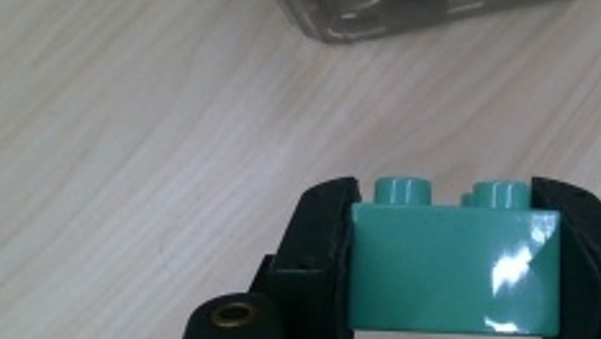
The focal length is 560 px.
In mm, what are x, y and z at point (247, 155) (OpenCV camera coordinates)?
(-22, -6, 249)

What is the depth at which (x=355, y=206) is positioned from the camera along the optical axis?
0.092m

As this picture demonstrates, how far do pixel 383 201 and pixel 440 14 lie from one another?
0.164m

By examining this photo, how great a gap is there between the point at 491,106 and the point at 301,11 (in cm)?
8.7

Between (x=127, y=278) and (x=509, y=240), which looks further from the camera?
(x=127, y=278)

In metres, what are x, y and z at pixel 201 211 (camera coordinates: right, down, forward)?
(-0.041, 0.018, 0.247)

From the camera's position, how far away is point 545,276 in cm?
8.3

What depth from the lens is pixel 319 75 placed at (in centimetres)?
25.2

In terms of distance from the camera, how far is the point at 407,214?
90 millimetres

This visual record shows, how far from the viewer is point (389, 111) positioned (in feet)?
0.786

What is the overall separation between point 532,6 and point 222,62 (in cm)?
14.2

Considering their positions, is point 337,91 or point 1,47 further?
point 1,47

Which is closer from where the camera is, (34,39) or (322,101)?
(322,101)

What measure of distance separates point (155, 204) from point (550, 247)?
0.197 metres

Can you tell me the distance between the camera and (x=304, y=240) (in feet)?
0.276

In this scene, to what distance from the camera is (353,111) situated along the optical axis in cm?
24.3

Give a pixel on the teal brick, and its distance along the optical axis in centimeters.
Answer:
(455, 283), 8.6 centimeters

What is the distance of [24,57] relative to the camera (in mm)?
289
